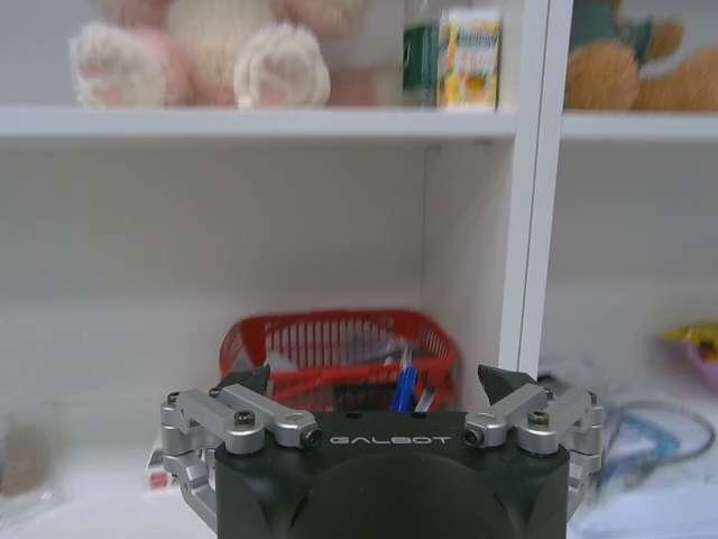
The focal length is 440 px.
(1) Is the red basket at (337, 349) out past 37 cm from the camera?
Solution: yes
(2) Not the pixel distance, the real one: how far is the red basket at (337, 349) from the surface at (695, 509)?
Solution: Somewhere around 40 cm.
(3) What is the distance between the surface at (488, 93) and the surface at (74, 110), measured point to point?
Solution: Straight line: 31 cm.
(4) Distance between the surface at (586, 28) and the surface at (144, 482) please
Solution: About 64 cm.
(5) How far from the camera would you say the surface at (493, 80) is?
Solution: 35 cm or so.
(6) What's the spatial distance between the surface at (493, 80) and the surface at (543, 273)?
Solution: About 16 cm apart.
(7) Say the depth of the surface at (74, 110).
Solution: That's 29 cm.
